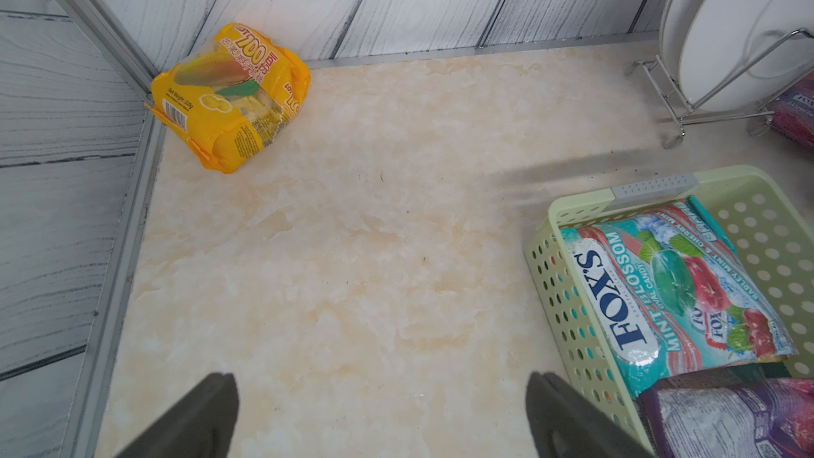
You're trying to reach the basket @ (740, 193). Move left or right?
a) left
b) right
b
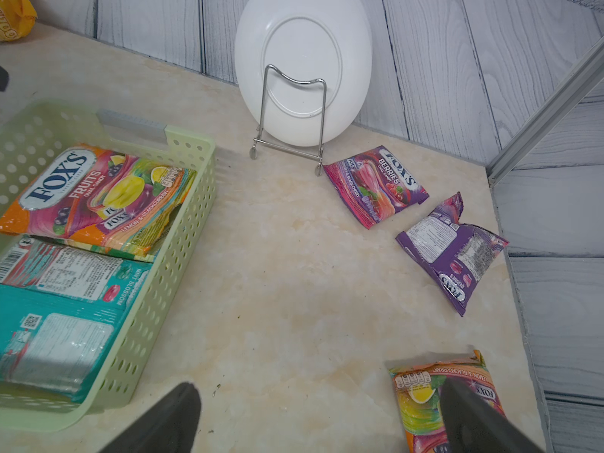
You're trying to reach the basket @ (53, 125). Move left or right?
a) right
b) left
b
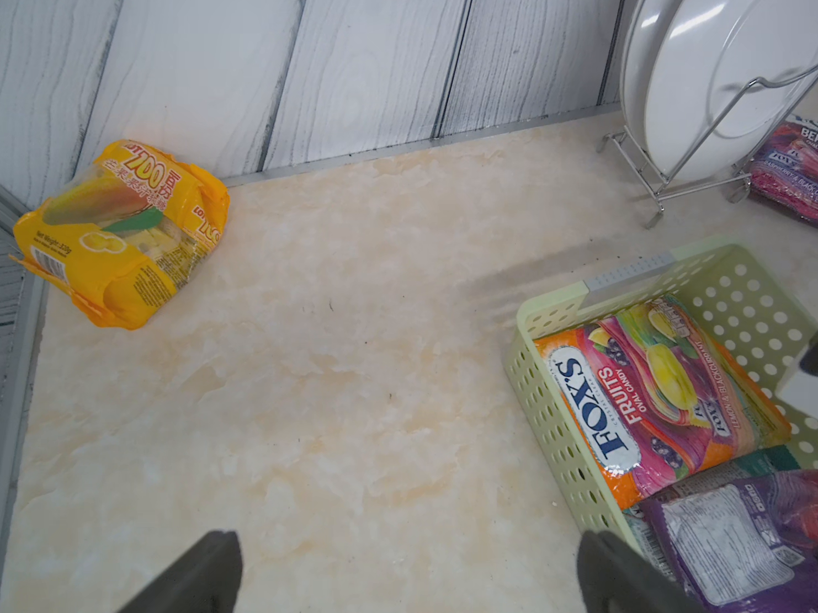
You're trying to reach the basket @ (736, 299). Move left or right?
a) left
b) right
b
